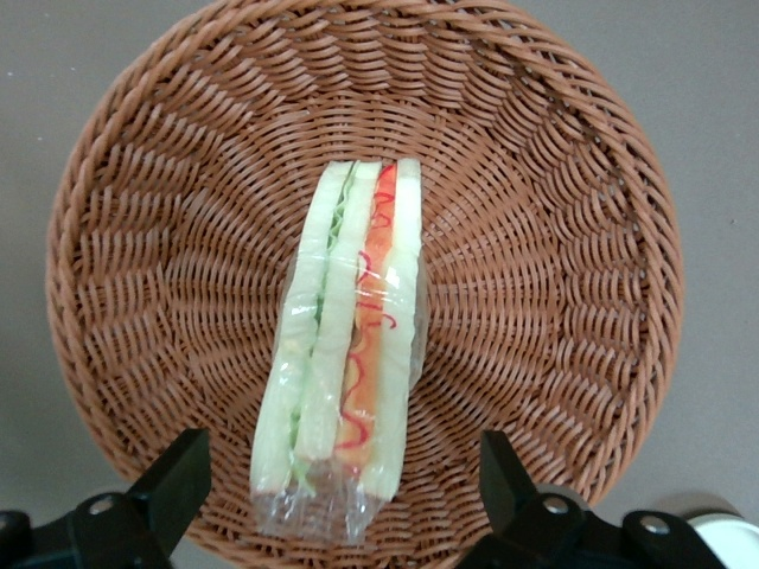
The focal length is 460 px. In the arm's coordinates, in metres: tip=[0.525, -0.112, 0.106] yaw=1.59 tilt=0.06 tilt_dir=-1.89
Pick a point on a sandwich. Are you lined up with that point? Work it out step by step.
Sandwich: at (351, 369)
Spot straight below the gripper: (348, 437)
Offset right in the image ≈ 0.001 m
Offset up in the image ≈ 0.025 m
Image right, in the arm's axes = (cos(yaw), sin(yaw)) = (cos(1.59), sin(1.59)) = (-0.019, 1.000)
Image up, in the arm's axes = (-sin(yaw), cos(yaw)) = (-1.000, -0.019)
Move = offset right × image right + offset up × image up = 0.001 × (-0.019, 1.000) + 0.025 × (-1.000, -0.019) = (-0.025, 0.001) m
Goal = tip + move = (0.525, -0.112) + (-0.025, 0.001) = (0.500, -0.111) m
Length of the move = √((-0.025)² + 0.001²) = 0.025 m
Lined up (within 0.02 m)? 0.025 ≥ 0.02, so no
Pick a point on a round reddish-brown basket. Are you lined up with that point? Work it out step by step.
Round reddish-brown basket: at (131, 273)
Spot straight below the gripper: (348, 437)
Offset right in the image ≈ -0.125 m
Offset up in the image ≈ 0.050 m
Image right, in the arm's axes = (cos(yaw), sin(yaw)) = (cos(1.59), sin(1.59)) = (-0.019, 1.000)
Image up, in the arm's axes = (-sin(yaw), cos(yaw)) = (-1.000, -0.019)
Move = offset right × image right + offset up × image up = -0.125 × (-0.019, 1.000) + 0.050 × (-1.000, -0.019) = (-0.048, -0.126) m
Goal = tip + move = (0.525, -0.112) + (-0.048, -0.126) = (0.477, -0.238) m
Length of the move = √((-0.048)² + (-0.126)²) = 0.135 m
Lined up (within 0.02 m)? 0.135 ≥ 0.02, so no
